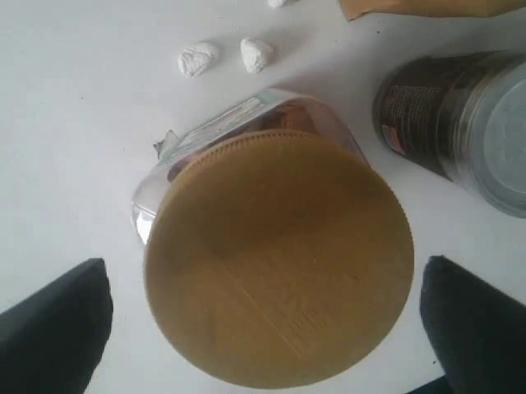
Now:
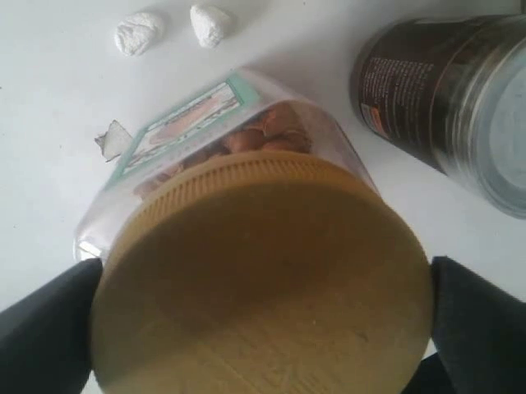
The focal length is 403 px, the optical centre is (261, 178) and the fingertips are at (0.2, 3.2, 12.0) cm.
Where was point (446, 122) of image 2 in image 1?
[449, 134]
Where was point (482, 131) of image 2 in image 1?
[476, 140]
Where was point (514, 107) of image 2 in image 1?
[505, 121]
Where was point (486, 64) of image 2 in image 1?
[480, 86]
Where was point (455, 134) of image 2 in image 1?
[455, 142]
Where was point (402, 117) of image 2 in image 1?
[415, 133]
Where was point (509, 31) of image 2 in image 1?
[496, 61]
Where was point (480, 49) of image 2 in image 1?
[475, 74]
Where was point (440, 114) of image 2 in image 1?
[444, 127]
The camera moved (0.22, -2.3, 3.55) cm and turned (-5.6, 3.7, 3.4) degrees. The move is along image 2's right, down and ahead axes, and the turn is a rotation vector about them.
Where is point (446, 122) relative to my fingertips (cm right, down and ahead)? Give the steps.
Match in image 1: (449, 134)
Lens distortion: small
Corrected for the turn = (449, 134) rotated by (5.6, -3.7, -3.4) degrees = (417, 85)
Disparity in y = 85 - 122 = -37 px
Pixels from centre = 85 - 178 = -93 px
Depth = (focal length · move down - pixels from centre · move ahead) / disparity = (403 · (-2.3) - (-93) · 3.55) / (-37) = (-926.9 - (-330.15)) / (-37) = -596.75 / (-37) = 16.1 cm
Right of the camera = (x - centre x) · depth / focal length = (446 - 261) · 16.1 / 403 = 7.4 cm
Down from the camera = (y - centre y) · depth / focal length = (122 - 178) · 16.1 / 403 = -2.2 cm
Offset = (right, down, depth) - fingertips = (7.4, -2.2, 16.1) - (0.2, 3.2, 12.0) = (7.2, -5.4, 4.1) cm
Would closing now pinch that exact spot? no
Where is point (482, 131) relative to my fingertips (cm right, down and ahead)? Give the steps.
Match in image 1: (476, 140)
Lens distortion: small
Corrected for the turn = (476, 140) rotated by (5.6, -3.7, -3.4) degrees = (443, 90)
Disparity in y = 90 - 131 = -41 px
Pixels from centre = 90 - 178 = -88 px
Depth = (focal length · move down - pixels from centre · move ahead) / disparity = (403 · (-2.3) - (-88) · 3.55) / (-41) = (-926.9 - (-312.4)) / (-41) = -614.5 / (-41) = 15.0 cm
Right of the camera = (x - centre x) · depth / focal length = (482 - 261) · 15.0 / 403 = 8.2 cm
Down from the camera = (y - centre y) · depth / focal length = (131 - 178) · 15.0 / 403 = -1.7 cm
Offset = (right, down, depth) - fingertips = (8.2, -1.7, 15.0) - (0.2, 3.2, 12.0) = (8.0, -4.9, 3.0) cm
Would closing now pinch that exact spot? no
